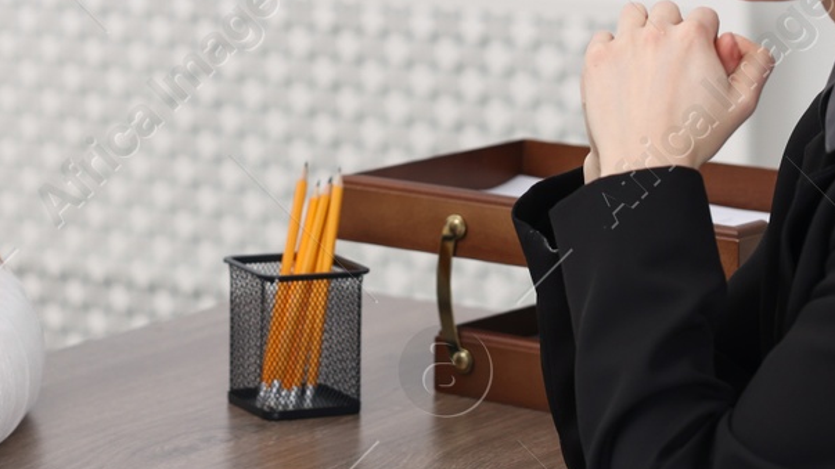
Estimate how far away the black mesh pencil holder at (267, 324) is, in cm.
285.1
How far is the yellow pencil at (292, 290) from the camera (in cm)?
284.5
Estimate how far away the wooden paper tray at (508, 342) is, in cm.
295.2
